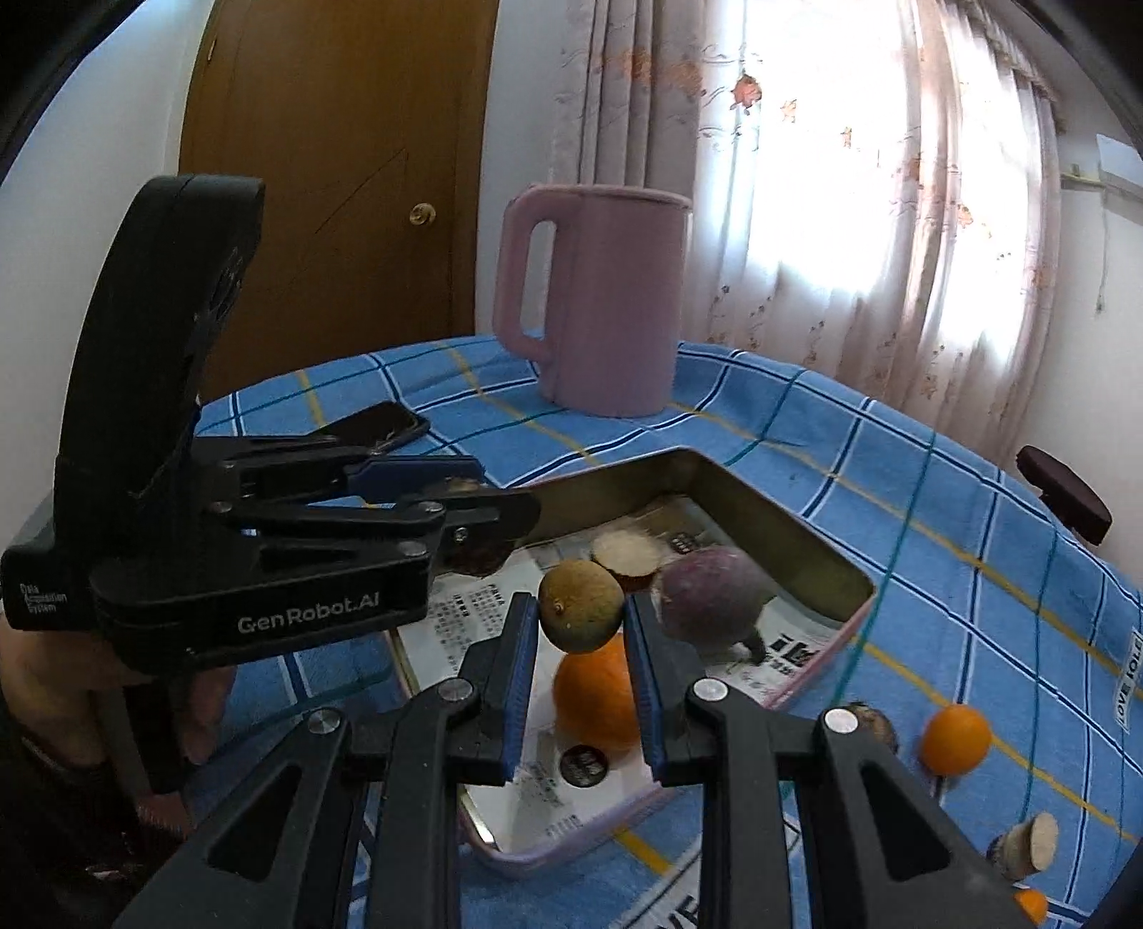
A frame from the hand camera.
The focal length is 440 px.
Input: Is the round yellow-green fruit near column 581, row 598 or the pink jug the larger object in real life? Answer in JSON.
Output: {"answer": "pink jug"}
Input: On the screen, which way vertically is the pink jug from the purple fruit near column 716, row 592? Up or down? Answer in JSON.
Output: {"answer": "up"}
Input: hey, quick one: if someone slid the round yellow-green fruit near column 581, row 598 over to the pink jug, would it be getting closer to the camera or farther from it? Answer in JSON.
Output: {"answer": "farther"}
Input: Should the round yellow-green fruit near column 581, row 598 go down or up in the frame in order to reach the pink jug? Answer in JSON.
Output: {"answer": "up"}
